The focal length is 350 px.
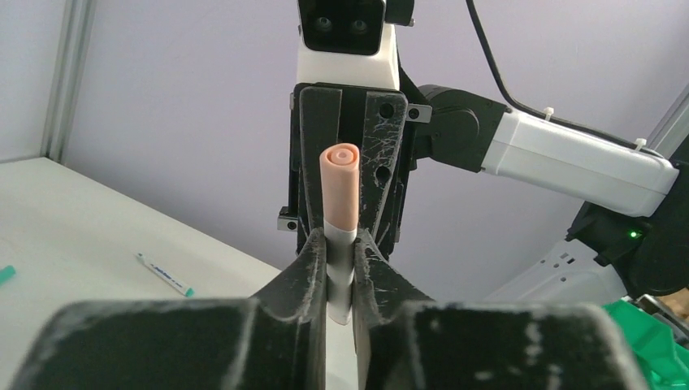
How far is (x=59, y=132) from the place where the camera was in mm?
702

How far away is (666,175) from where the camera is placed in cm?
30.4

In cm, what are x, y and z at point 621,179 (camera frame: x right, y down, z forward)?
(24.3, -1.5, 30.5)

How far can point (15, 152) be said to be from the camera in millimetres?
647

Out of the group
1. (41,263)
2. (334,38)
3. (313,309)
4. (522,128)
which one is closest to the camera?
(313,309)

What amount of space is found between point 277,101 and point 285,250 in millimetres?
305

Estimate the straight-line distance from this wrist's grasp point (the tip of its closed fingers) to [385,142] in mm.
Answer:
58

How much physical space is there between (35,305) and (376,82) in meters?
0.47

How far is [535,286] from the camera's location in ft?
1.21

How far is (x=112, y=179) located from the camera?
734mm

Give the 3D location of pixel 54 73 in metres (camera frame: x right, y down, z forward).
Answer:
(-0.554, -0.232, 0.655)

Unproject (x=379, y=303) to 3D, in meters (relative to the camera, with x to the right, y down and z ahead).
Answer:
(0.007, 0.023, 0.075)

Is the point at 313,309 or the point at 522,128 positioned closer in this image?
the point at 313,309

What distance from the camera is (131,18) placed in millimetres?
645

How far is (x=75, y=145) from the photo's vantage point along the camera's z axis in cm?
72.3

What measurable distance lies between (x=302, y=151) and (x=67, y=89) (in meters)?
0.74

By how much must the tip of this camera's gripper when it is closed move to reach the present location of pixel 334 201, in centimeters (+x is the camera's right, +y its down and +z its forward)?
(-0.2, -1.6, -3.9)

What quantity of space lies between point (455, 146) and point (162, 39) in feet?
2.05

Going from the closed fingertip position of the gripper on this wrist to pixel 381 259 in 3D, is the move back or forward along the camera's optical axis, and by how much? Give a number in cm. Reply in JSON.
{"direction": "back", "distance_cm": 4.0}

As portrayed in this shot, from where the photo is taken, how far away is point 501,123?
0.28m

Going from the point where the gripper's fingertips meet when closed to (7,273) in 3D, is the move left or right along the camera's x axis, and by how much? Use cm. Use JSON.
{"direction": "left", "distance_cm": 40.4}

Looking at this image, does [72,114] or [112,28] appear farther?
[72,114]

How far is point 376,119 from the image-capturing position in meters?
0.18

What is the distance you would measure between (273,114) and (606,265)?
56.0 cm

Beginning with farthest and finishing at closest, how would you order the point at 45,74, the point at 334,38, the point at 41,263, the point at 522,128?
the point at 45,74, the point at 41,263, the point at 522,128, the point at 334,38

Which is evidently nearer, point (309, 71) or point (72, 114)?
point (309, 71)

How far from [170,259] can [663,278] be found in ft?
2.08
